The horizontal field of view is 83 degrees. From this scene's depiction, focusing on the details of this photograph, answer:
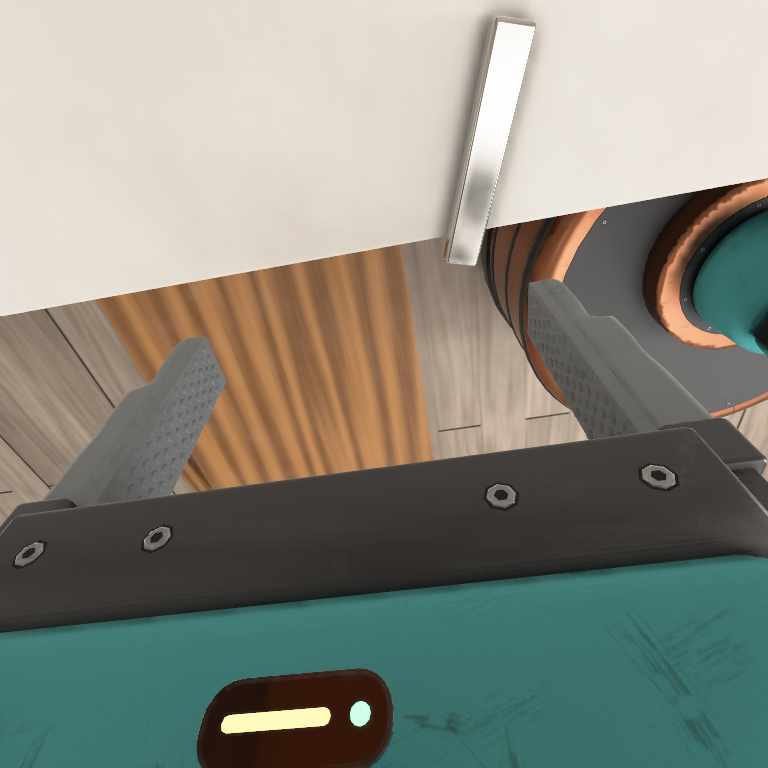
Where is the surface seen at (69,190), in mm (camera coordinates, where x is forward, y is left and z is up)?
(187, 137, 84)

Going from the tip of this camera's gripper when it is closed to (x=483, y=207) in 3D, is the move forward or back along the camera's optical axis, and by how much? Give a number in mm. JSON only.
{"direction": "forward", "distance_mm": 35}

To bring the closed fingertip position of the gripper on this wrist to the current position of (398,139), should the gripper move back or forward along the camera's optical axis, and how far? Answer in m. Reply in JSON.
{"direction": "forward", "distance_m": 0.026}

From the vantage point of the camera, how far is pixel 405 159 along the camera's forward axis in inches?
7.18

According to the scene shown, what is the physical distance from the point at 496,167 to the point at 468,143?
0.049 feet

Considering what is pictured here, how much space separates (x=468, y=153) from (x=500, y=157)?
1.3 centimetres

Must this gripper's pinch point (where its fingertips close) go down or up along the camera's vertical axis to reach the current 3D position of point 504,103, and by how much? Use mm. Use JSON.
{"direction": "up", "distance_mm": 90}

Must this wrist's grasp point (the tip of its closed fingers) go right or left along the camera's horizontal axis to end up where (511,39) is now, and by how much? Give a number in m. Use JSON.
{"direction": "right", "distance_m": 0.051}

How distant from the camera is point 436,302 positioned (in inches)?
45.09

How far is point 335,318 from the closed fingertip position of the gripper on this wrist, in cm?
49.5

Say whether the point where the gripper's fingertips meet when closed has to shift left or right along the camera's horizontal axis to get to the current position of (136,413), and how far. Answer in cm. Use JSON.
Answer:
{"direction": "left", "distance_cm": 6.1}

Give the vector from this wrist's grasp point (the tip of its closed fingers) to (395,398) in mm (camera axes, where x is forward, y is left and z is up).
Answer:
(573, -25, -42)

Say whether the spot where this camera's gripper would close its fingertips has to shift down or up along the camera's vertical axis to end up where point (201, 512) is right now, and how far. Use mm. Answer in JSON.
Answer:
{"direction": "down", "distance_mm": 37}

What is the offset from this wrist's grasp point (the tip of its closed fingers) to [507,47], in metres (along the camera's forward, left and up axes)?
(0.003, -0.050, 0.104)

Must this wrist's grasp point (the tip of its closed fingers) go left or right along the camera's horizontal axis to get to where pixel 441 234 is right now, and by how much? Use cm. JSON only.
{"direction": "right", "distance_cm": 3.3}

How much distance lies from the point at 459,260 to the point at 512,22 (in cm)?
8.6

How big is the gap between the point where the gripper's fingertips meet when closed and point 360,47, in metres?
0.108

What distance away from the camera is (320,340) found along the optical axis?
2.155 ft

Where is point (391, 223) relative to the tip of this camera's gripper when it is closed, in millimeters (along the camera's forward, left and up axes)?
(46, -9, 56)

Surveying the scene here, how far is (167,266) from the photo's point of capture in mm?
208
